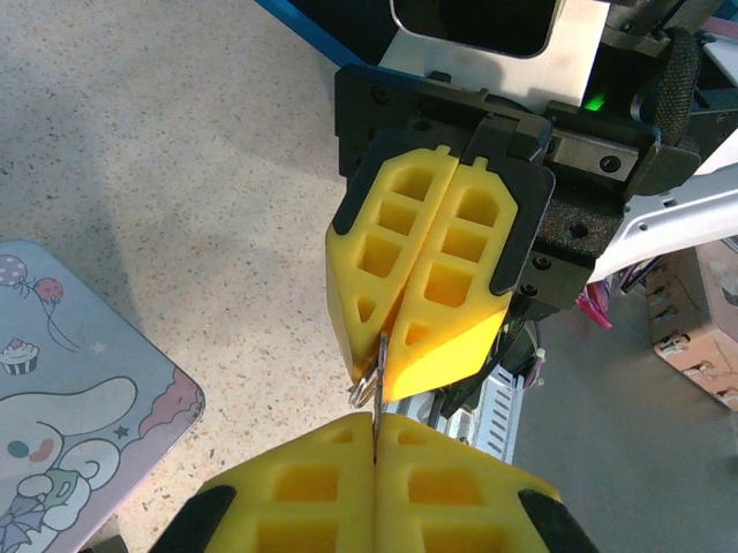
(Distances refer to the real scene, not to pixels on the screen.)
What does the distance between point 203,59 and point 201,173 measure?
0.513 ft

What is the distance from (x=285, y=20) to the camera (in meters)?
0.58

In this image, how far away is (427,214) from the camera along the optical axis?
11.8cm

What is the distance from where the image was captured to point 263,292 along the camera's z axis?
35.9cm

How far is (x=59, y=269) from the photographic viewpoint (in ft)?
0.72

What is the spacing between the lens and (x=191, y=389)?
0.22 meters

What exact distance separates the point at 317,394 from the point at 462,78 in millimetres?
256

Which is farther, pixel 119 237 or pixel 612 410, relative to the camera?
pixel 612 410

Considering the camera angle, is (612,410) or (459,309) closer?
(459,309)

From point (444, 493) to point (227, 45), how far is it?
0.54m

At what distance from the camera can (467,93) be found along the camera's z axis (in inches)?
5.46

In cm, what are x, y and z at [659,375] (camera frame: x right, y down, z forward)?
(38.5, 13.2, 58.9)

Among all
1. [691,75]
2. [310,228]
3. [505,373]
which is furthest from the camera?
[505,373]

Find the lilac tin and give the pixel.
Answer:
[69, 392]

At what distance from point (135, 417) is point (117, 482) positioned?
2.8 centimetres

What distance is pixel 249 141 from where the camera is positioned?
435mm

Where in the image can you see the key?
[376, 398]

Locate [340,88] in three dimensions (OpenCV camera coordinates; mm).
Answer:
(-9, -62, 148)

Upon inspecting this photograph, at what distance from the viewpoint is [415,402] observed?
0.37 m
